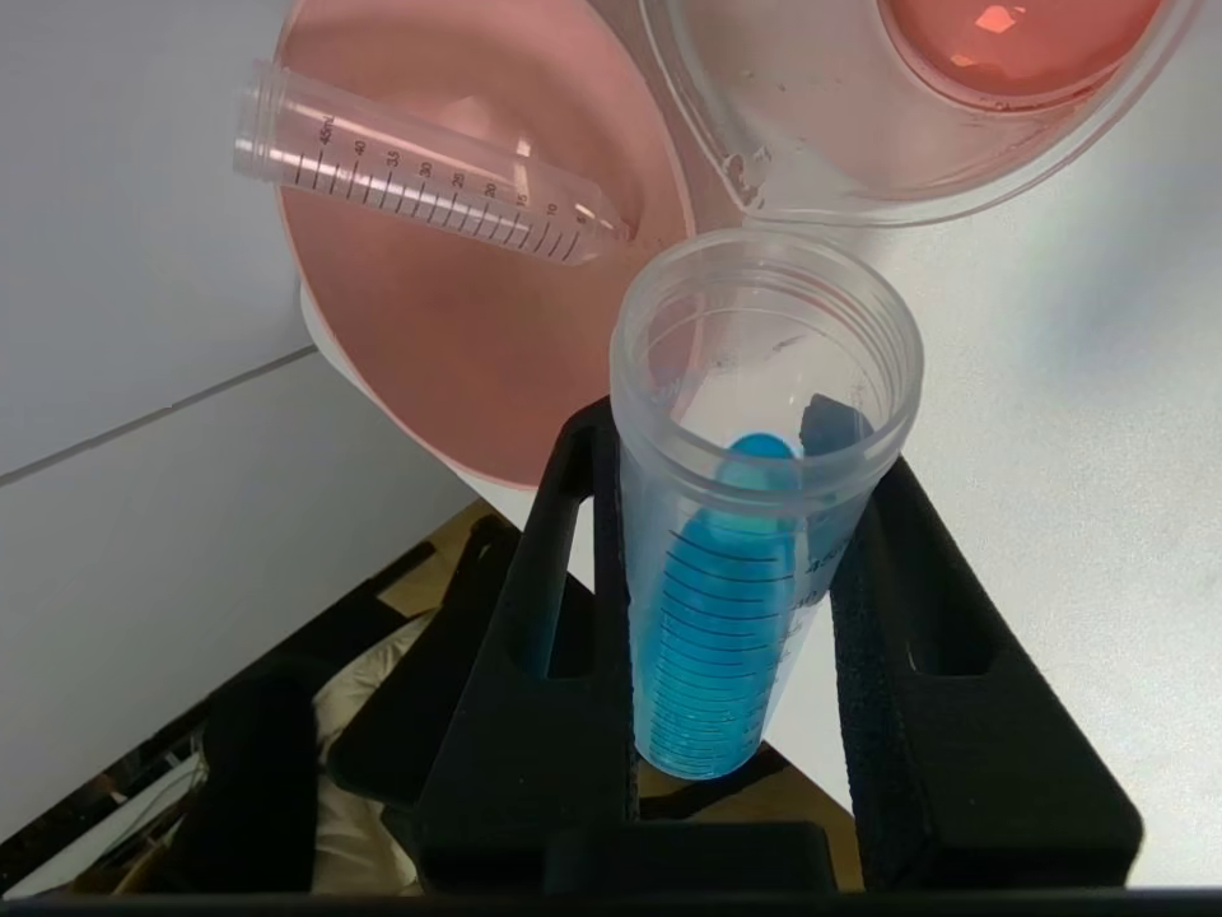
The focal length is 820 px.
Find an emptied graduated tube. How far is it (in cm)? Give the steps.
Location: (425, 164)
Endpoints: (242, 113), (628, 229)
Size in pixels = √((628 - 242)² + (229 - 113)²) = 403 px
True size ≈ 11.3 cm
Distance = focal length · true size / size in pixels = 820 · 11.3 / 403 = 23.0 cm
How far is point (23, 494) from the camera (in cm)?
33.9
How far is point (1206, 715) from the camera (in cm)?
24.8
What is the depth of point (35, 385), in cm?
30.8
